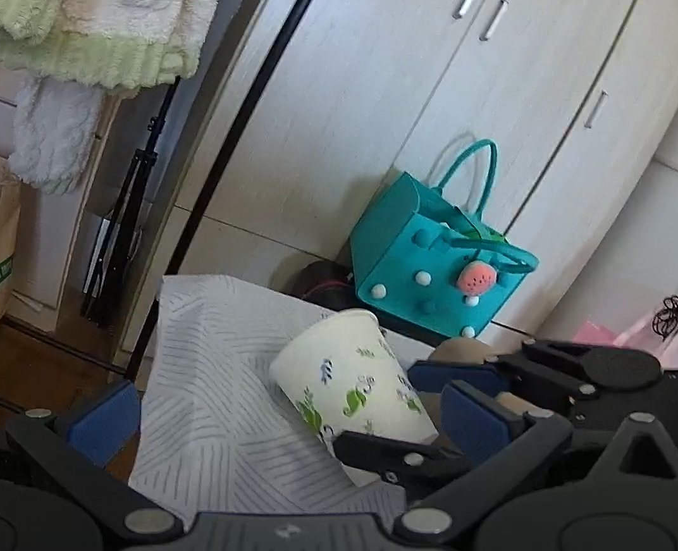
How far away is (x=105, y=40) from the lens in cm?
37.7

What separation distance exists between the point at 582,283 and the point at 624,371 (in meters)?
1.182

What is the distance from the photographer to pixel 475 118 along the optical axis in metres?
0.884

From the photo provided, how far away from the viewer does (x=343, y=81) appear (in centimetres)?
78.2

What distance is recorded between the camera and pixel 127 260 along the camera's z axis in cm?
111.4

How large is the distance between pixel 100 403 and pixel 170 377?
0.429ft

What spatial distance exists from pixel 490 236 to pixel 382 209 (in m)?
0.207

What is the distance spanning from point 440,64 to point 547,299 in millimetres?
745

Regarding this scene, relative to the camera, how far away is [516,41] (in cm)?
81.3

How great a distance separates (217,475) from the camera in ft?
0.647

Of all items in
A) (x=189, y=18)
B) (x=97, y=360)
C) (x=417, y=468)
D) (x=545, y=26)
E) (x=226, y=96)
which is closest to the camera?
(x=417, y=468)

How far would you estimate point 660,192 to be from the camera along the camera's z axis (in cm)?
106.3

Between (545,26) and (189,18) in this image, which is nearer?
(189,18)

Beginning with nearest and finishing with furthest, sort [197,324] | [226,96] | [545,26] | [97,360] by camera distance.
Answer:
[197,324], [226,96], [545,26], [97,360]

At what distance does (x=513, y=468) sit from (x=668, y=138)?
141.5 centimetres

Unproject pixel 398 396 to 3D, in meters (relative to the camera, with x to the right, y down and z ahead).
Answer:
(0.031, 0.062, 0.239)

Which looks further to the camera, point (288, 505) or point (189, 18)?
point (189, 18)

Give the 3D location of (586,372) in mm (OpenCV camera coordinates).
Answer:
(121, 46, 202)

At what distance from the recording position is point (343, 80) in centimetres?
78.1

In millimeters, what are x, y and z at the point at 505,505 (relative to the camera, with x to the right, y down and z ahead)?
(25, 33, 60)

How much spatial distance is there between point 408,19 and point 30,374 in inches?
42.45

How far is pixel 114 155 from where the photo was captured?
97.6 centimetres
